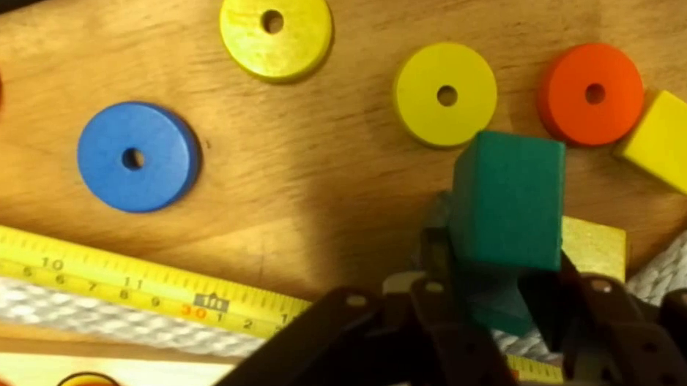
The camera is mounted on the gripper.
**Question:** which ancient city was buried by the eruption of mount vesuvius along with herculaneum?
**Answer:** pompeii was buried by the eruption in 79 ad.

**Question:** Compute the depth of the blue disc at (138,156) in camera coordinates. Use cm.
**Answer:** 19.3 centimeters

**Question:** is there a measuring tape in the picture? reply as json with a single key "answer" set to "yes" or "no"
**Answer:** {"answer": "yes"}

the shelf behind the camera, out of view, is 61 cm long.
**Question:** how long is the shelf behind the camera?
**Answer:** the shelf behind the camera is 61 cm long.

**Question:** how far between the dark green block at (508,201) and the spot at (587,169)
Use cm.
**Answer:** 7.9 centimeters

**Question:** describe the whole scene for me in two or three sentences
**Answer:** a dark gripper is holding a green block above a wooden surface. around it are blue, yellow and red-orange discs with holes in the middle, plus a couple of yellow blocks. a yellow measuring tape and a pale braided rope run across the lower part of the view.

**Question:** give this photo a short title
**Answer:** gripper over colourful wooden shapes

